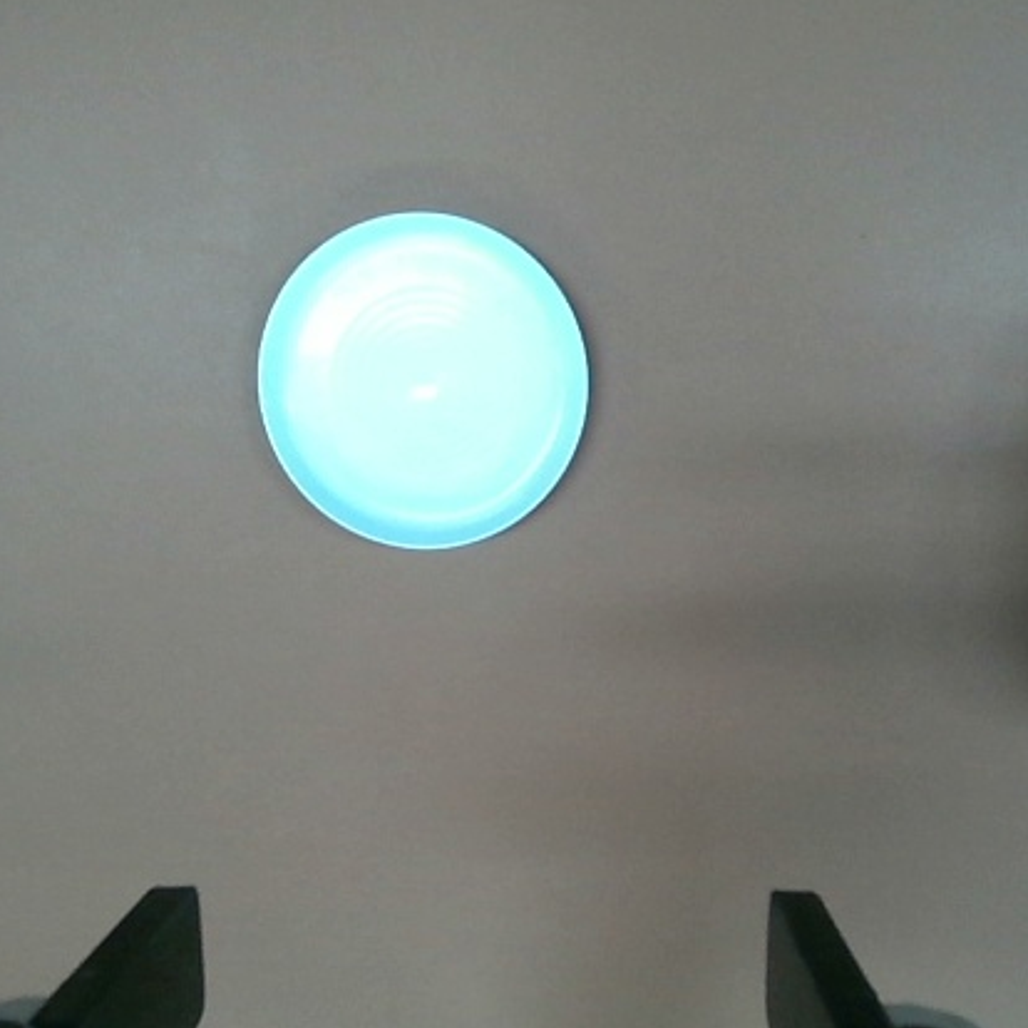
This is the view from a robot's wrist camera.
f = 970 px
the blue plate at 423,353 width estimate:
0.186 m.
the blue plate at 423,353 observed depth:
0.549 m.
